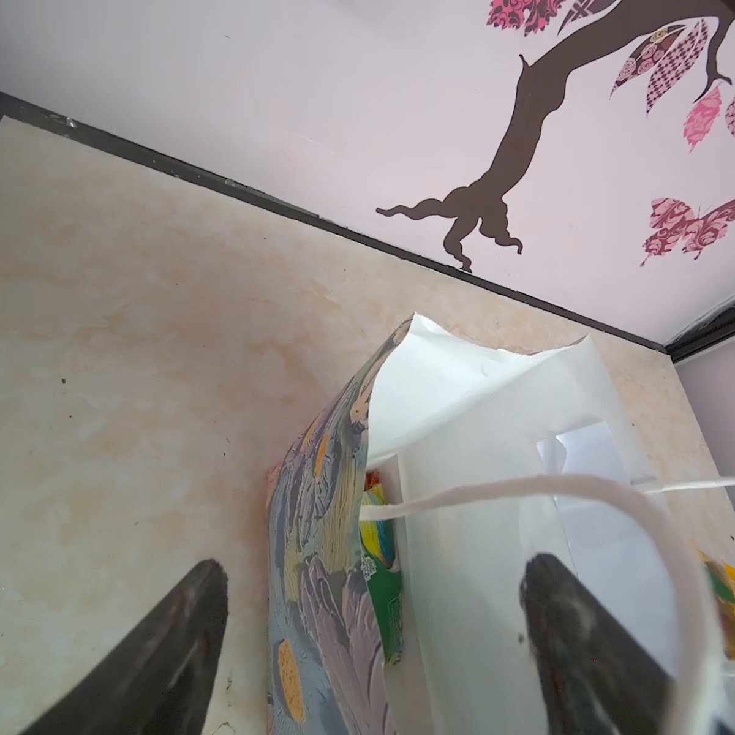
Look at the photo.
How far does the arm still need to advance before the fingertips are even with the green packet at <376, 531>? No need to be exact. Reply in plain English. 18 cm ahead.
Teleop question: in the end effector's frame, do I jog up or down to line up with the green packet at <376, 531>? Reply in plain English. Move the gripper down.
